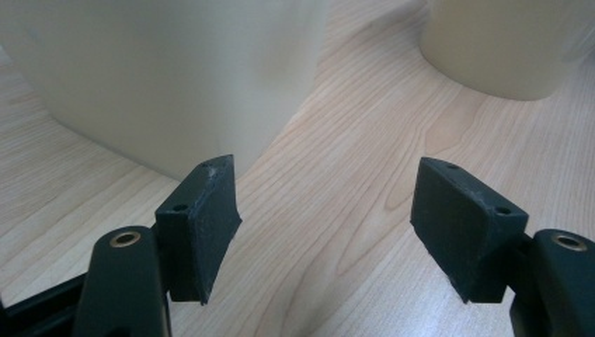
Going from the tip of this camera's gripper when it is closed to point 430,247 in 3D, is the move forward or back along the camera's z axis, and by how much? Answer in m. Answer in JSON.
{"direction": "back", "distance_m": 0.018}

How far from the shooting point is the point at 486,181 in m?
0.192

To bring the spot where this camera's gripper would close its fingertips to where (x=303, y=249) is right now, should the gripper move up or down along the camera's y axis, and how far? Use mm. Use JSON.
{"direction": "down", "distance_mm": 32}

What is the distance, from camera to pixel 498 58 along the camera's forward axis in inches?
9.43

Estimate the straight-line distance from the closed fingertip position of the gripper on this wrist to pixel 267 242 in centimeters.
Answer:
5.3

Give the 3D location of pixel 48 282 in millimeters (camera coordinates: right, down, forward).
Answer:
(-106, 48, 128)

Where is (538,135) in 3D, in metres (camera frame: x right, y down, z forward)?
(0.183, -0.025, 0.230)

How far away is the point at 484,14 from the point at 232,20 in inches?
8.47

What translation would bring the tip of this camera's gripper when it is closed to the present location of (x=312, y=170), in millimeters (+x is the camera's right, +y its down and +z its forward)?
(-1, -6, 71)

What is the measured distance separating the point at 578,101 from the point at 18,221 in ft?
1.343

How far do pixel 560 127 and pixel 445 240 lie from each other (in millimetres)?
233

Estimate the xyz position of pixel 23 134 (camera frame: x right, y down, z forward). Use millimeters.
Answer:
(-163, -21, 180)

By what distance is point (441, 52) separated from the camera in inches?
10.61

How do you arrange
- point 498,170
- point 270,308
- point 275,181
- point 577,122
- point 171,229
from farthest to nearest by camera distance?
point 577,122
point 498,170
point 275,181
point 270,308
point 171,229

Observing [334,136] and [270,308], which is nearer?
[270,308]

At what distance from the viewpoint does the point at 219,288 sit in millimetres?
134

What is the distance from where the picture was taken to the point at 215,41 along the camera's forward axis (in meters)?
0.105

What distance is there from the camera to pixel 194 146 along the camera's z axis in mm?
142

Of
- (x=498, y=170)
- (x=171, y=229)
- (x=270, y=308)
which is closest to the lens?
(x=171, y=229)

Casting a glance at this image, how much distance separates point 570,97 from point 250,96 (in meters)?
0.297

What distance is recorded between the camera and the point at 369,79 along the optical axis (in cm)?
25.6

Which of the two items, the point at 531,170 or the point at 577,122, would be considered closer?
the point at 531,170

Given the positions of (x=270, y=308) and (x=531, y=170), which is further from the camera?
(x=531, y=170)

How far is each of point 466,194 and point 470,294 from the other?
0.082 ft

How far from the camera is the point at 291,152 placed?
19.2 centimetres

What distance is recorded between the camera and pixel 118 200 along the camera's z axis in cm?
15.7

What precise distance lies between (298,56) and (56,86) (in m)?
0.127
